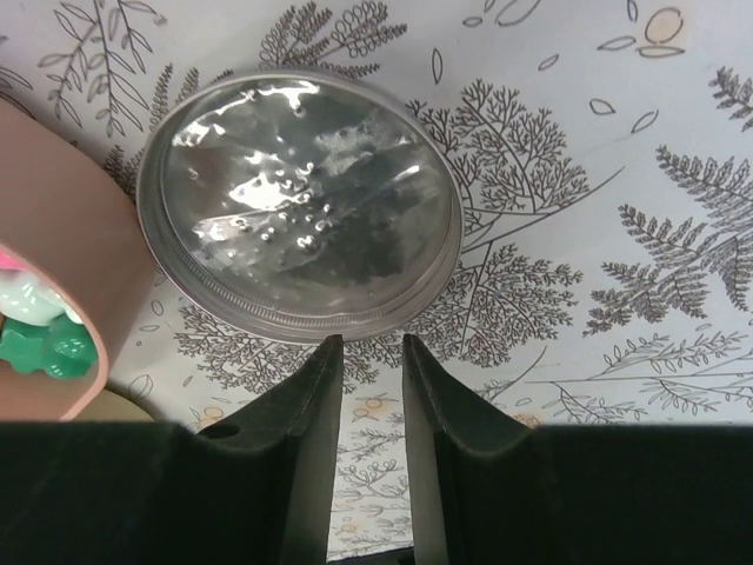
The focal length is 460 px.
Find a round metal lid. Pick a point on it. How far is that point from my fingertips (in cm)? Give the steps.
Where the fingertips would meet: pixel (372, 347), depth: about 14.9 cm
Round metal lid: pixel (299, 205), depth: about 12.9 cm
Forward = object depth - fingertip depth = 12.9 - 14.9 = -2.0 cm
Right of the fingertips: about -2.0 cm
Down from the fingertips: about -4.2 cm
Distance = sqrt(forward^2 + right^2 + down^2) = sqrt((-2.0)^2 + (-2.0)^2 + (-4.2)^2) = 5.1 cm
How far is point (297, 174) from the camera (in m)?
0.123
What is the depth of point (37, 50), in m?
0.106
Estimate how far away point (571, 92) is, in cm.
11.0
